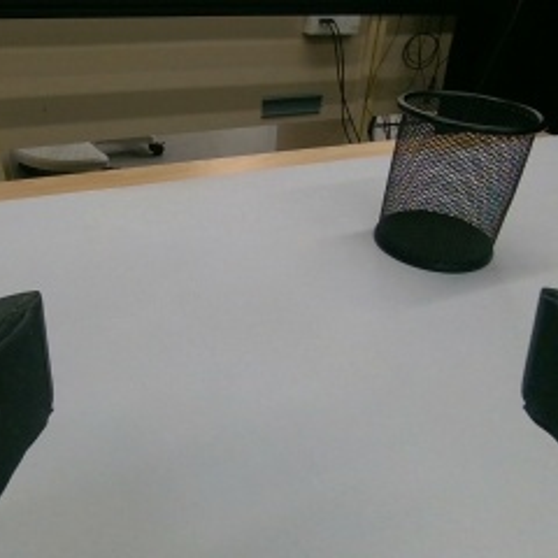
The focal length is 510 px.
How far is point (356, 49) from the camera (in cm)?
156.7
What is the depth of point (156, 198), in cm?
42.2
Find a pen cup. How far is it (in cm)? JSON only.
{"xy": [466, 133], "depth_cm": 28.8}
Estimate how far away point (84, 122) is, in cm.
140.8
